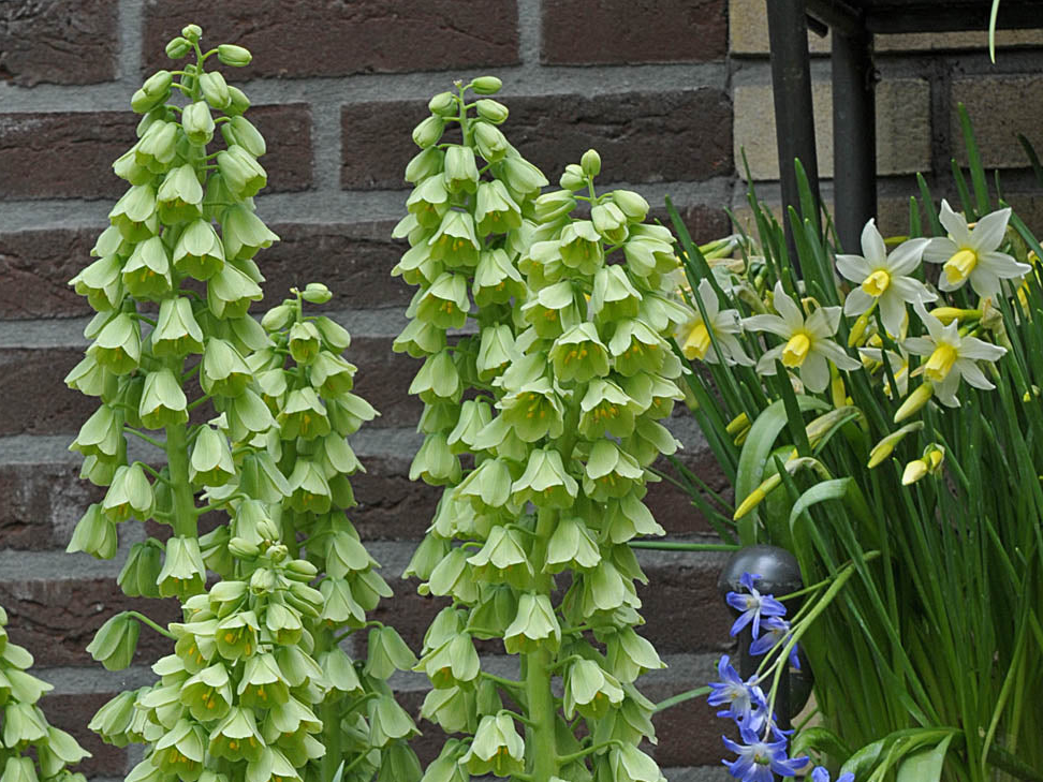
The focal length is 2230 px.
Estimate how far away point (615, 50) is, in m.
1.321
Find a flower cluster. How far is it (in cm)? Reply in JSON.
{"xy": [530, 490], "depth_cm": 90.8}
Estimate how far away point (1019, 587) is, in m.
0.992
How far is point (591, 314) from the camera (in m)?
0.914
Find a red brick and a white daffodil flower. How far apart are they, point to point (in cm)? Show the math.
Red brick: at (561, 133), depth ~ 132.3 cm
White daffodil flower: at (884, 279), depth ~ 99.4 cm
Difference in the image plane ~ 17.8 cm
Depth difference = 132.3 - 99.4 = 32.9 cm
Straight-line distance = sqrt(difference in the image plane**2 + depth difference**2) = sqrt(17.8**2 + 32.9**2) = 37.4 cm
